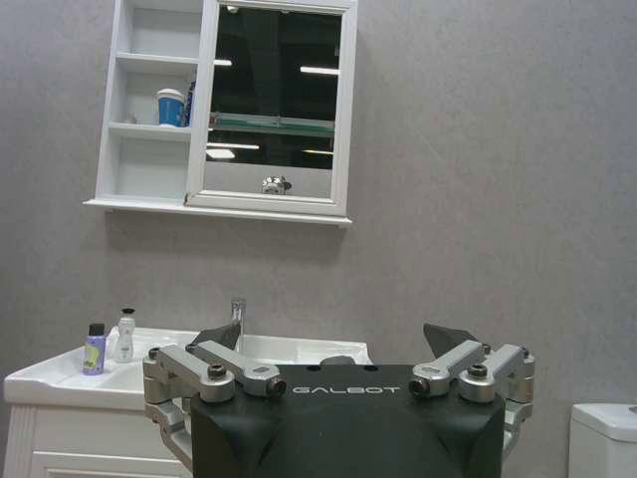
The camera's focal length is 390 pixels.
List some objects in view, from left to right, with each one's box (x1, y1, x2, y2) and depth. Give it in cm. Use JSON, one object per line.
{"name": "purple bottle", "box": [83, 323, 106, 375], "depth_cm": 93.4}
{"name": "white mirror cabinet", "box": [86, 0, 357, 226], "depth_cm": 118.8}
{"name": "white bottle with black cap", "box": [114, 308, 135, 362], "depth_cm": 105.5}
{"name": "blue paper cup", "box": [157, 89, 184, 126], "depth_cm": 119.3}
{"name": "silver faucet", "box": [231, 297, 246, 353], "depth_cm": 115.3}
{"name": "white toilet", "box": [568, 403, 637, 478], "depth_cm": 112.0}

